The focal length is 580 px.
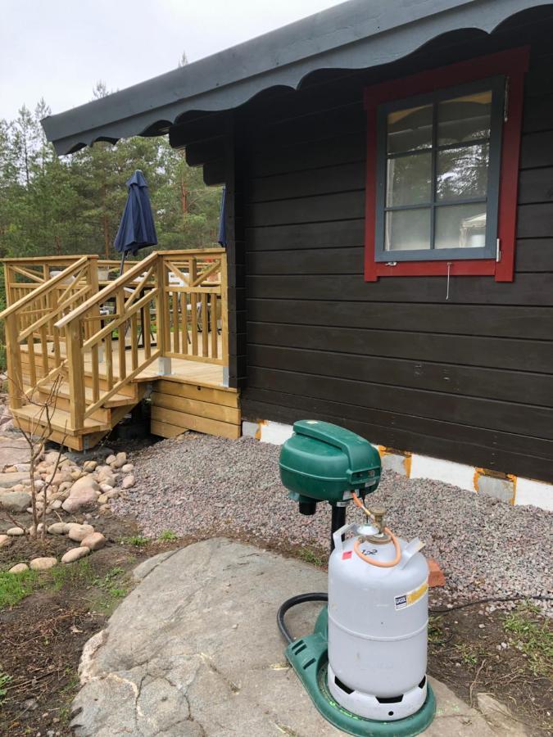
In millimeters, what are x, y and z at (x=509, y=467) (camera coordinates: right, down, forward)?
(1374, 588, 3434)

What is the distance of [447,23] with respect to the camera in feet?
7.97

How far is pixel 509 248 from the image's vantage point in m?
3.28

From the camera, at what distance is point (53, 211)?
16.9m

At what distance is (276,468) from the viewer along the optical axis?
4.25 metres

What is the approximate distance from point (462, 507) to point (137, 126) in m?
3.27

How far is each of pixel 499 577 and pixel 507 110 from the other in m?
2.47

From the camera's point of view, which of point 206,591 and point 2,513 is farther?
point 2,513

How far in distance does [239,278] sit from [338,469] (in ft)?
10.1

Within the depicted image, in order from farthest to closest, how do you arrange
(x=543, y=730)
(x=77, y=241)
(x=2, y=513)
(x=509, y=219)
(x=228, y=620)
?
(x=77, y=241) → (x=2, y=513) → (x=509, y=219) → (x=228, y=620) → (x=543, y=730)

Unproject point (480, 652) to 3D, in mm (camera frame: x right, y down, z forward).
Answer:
(800, 1113, 2281)

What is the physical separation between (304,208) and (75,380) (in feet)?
7.61

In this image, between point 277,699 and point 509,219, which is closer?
point 277,699

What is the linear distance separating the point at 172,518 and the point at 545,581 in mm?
2224

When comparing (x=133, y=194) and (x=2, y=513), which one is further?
(x=133, y=194)

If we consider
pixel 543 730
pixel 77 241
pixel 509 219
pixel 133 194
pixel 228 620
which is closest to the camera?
pixel 543 730

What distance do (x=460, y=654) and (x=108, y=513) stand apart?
101 inches

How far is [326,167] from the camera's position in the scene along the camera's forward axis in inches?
162

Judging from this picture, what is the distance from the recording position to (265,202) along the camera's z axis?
4.57 m

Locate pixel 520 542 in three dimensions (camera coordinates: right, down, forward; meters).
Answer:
(1.28, 0.91, 3.05)

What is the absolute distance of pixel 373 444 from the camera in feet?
13.3

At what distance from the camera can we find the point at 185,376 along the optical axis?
18.0 feet

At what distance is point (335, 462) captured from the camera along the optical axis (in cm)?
192
